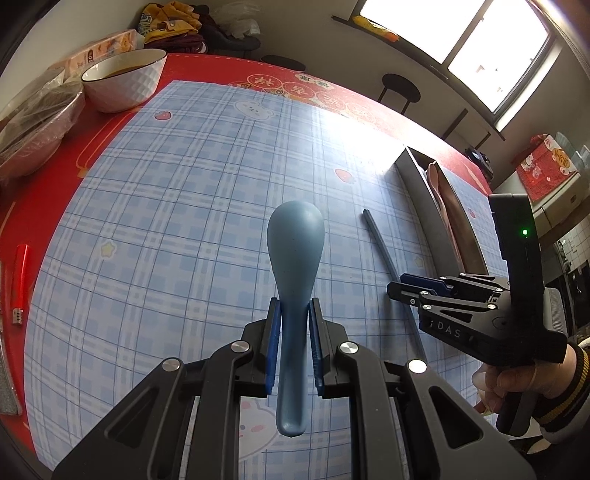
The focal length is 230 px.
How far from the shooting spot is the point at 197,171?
0.701 ft

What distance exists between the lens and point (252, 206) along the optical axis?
0.701 feet

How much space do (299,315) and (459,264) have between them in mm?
220

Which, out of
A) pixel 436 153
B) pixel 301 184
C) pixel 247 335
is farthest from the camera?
pixel 436 153

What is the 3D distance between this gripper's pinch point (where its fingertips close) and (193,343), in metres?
0.081

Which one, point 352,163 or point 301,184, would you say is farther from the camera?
point 352,163

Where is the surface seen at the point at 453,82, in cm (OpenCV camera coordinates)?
(106.7, -108.3, 92.6)

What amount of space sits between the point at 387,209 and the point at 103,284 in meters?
0.322

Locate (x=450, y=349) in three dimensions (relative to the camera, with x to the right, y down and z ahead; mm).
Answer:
(190, 126, 205)

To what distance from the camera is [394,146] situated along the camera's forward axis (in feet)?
1.275

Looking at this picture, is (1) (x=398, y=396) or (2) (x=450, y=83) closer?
(1) (x=398, y=396)

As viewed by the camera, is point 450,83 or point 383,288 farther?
point 450,83

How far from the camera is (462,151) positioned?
128.2cm

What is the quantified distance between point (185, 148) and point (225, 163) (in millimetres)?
54

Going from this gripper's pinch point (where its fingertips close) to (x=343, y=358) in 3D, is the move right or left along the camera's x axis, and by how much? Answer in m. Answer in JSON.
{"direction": "right", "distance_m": 0.018}

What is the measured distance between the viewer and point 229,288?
0.170 m

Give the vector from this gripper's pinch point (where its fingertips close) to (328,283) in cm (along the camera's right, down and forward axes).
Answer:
(3.2, -0.1, 7.0)

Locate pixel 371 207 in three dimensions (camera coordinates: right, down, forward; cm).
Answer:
(9.7, -4.7, 26.9)

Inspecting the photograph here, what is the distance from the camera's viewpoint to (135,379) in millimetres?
112

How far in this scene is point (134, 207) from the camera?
173mm

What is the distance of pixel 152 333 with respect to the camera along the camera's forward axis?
134 mm

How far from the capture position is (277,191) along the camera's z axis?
233 mm

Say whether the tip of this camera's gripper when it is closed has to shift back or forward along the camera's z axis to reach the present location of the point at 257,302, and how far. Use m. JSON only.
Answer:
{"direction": "forward", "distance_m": 0.042}

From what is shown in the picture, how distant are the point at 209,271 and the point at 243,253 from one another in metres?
0.033

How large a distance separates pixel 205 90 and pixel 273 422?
447mm

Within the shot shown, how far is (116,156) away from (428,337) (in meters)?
0.411

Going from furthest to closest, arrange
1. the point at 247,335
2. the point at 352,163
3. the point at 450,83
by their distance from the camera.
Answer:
the point at 450,83
the point at 352,163
the point at 247,335
